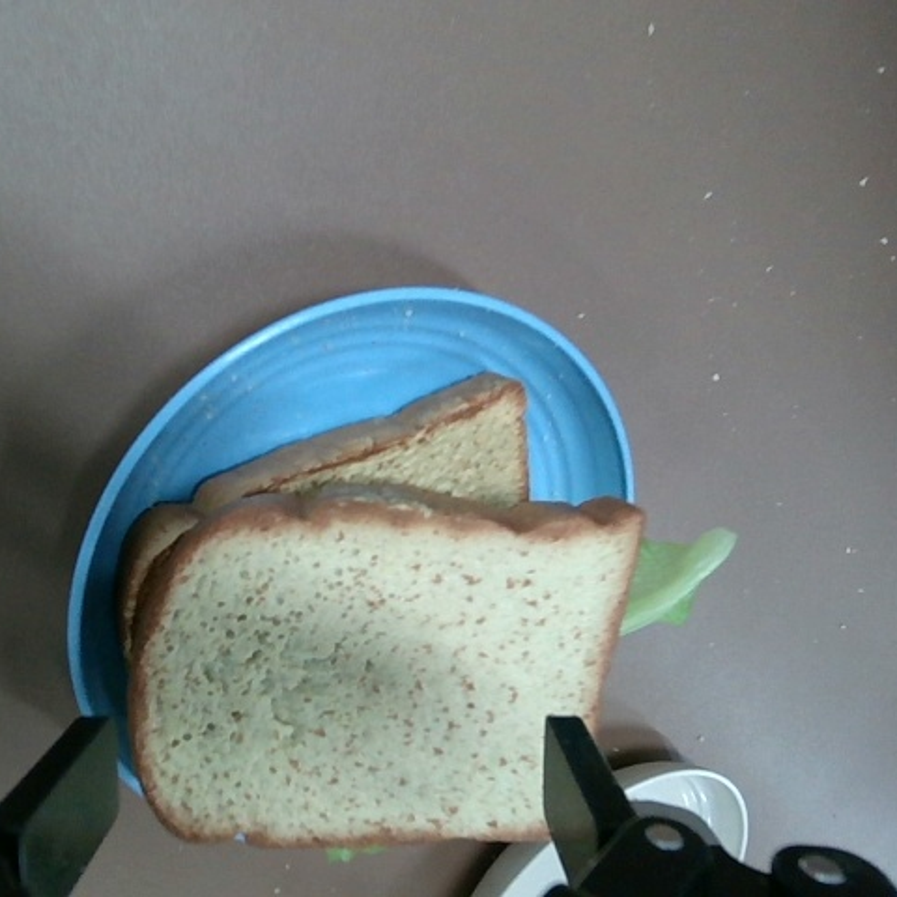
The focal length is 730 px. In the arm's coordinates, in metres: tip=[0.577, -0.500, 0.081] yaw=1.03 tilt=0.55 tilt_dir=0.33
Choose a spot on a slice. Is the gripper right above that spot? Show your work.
Slice: pixel (357, 653)
Where the gripper would land: (278, 632)
Error right in the image ≈ 0.021 m
Error up in the image ≈ -0.011 m
Image right, in the arm's axes = (cos(yaw), sin(yaw)) = (cos(1.03), sin(1.03)) = (0.515, 0.857)
Image up, in the arm's axes = (-sin(yaw), cos(yaw)) = (-0.857, 0.515)
Move = error right × image right + error up × image up = 0.021 × (0.515, 0.857) + (-0.011) × (-0.857, 0.515) = (0.020, 0.012) m
New position = tip + move = (0.577, -0.500) + (0.020, 0.012) = (0.597, -0.488) m
Length of the move = √(0.020² + 0.012²) = 0.023 m
Lined up (within 0.02 m)? 0.023 ≥ 0.02, so no
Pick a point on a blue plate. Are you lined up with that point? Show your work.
Blue plate: pixel (348, 359)
Where the gripper would land: (278, 632)
Error right in the image ≈ 0.040 m
Error up in the image ≈ 0.059 m
Image right, in the arm's axes = (cos(yaw), sin(yaw)) = (cos(1.03), sin(1.03)) = (0.515, 0.857)
Image up, in the arm's axes = (-sin(yaw), cos(yaw)) = (-0.857, 0.515)
Move = error right × image right + error up × image up = 0.040 × (0.515, 0.857) + 0.059 × (-0.857, 0.515) = (-0.030, 0.065) m
New position = tip + move = (0.577, -0.500) + (-0.030, 0.065) = (0.547, -0.435) m
Length of the move = √((-0.030)² + 0.065²) = 0.072 m
Lined up (within 0.02 m)? 0.072 ≥ 0.02, so no
